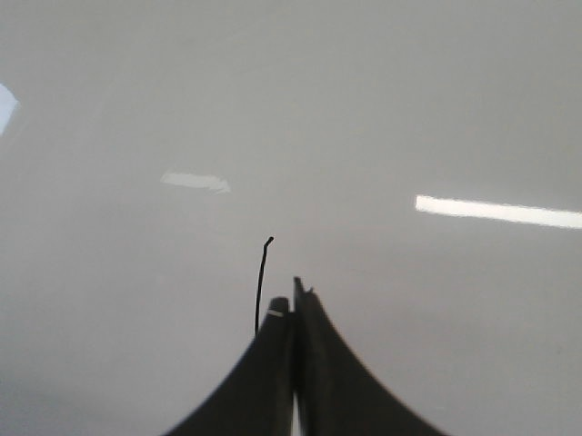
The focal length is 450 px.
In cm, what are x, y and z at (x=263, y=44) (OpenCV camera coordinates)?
(-2.4, -15.8, 43.5)

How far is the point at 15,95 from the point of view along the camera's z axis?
534 millimetres

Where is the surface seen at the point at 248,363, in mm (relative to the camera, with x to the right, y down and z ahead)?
(-7, 28, 82)

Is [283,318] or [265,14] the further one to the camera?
[265,14]

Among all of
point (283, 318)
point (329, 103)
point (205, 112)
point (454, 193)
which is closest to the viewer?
point (283, 318)

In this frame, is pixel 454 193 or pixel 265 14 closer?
pixel 454 193

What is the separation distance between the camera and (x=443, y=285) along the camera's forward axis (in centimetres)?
36.6

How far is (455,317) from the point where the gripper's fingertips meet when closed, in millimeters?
283

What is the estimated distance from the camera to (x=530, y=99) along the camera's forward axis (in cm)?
35.4

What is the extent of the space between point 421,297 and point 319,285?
0.09 metres

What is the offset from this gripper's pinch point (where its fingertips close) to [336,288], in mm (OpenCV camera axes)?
(39, 39, 278)

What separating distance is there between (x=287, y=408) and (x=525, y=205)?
0.33 metres

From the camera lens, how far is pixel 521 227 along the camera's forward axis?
1.147 feet

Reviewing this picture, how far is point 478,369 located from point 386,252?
113 mm

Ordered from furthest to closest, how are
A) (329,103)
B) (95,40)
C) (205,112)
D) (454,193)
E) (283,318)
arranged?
(95,40), (205,112), (329,103), (454,193), (283,318)

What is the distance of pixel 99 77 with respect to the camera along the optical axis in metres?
0.50

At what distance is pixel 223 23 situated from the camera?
451 mm

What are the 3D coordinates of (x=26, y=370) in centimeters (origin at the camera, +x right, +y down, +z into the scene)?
(-29.2, 18.2, 50.5)

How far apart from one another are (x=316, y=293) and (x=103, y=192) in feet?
0.85

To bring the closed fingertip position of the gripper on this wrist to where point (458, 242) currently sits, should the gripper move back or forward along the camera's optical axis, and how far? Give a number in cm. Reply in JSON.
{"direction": "forward", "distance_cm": 24.7}

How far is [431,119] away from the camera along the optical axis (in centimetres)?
37.8

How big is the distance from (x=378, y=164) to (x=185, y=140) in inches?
7.74

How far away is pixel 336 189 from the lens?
1.314 feet

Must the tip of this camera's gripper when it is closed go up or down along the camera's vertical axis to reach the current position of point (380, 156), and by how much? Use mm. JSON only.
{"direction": "up", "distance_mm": 76}

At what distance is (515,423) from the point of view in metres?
0.34

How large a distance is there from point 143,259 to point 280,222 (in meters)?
0.15

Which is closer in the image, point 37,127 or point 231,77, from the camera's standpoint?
point 231,77
